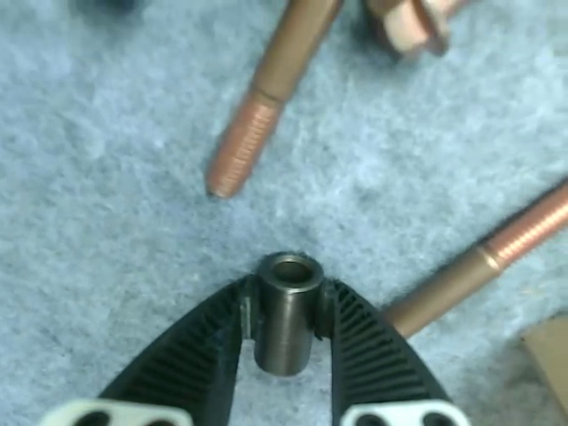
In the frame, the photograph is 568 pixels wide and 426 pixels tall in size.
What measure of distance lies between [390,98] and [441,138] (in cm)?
1.6

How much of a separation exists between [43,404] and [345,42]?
17.3 cm

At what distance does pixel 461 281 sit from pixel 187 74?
8.7 centimetres

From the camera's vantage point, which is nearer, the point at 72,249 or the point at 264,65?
the point at 264,65

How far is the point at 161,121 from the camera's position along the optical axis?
0.099 metres

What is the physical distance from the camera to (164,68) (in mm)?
93

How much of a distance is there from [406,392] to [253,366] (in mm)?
70

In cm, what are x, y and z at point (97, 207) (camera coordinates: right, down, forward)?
(-5.5, -0.2, 11.2)

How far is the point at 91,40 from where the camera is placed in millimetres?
91

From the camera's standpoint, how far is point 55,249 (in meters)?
0.120

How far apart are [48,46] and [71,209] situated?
0.141 ft

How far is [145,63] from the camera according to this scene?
3.66 inches

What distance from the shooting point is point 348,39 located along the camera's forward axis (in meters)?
0.088

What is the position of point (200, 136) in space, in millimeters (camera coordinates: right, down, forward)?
(-24, -19, 100)

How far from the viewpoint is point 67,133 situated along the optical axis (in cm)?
10.2

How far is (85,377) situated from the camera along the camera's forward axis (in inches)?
5.81

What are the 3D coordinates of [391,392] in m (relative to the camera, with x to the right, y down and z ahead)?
(0.020, 0.036, 0.081)

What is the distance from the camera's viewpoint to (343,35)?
0.088m

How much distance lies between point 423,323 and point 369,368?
3.4 cm

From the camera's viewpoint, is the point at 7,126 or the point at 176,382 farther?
the point at 7,126

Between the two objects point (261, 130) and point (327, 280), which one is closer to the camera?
point (261, 130)
